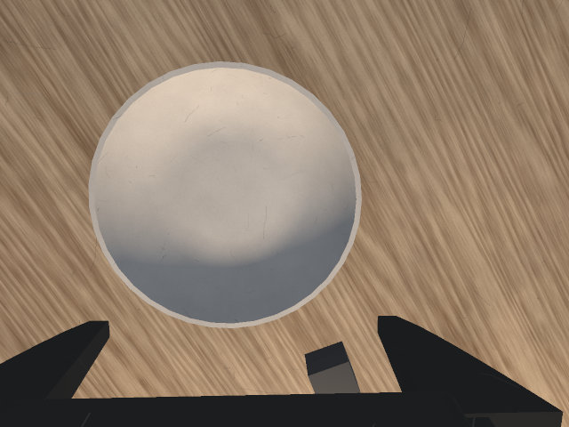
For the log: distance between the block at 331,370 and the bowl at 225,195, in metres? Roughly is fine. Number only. 0.12
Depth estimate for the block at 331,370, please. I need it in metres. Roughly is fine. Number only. 0.31
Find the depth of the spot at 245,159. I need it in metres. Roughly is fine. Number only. 0.30
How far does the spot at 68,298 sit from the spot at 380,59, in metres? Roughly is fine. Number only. 0.24
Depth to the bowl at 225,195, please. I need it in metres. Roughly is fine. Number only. 0.30
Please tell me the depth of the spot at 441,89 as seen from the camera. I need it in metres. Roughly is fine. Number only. 0.30
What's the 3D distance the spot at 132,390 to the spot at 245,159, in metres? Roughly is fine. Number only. 0.17
